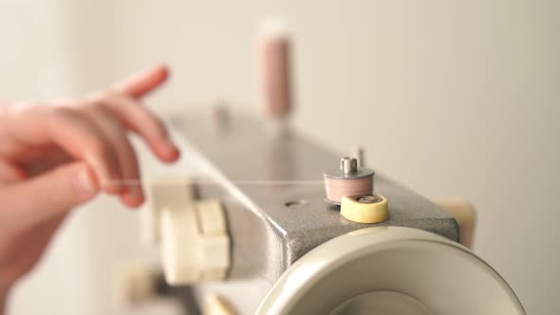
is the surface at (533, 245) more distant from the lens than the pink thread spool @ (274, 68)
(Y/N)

N

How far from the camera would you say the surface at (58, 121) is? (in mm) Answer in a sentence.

Relative to the camera, the surface at (58, 121) sits at a depth of 394 mm.

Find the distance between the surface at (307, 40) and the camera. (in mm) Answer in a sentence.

In this image, the depth of the surface at (307, 40) is roughly 732 mm.

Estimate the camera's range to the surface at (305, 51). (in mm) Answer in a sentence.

The camera sees the surface at (305, 51) at a depth of 734 mm.

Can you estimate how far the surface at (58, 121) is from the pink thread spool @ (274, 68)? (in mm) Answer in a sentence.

Between the pink thread spool @ (274, 68) and the surface at (58, 121), the distance is 213 mm.

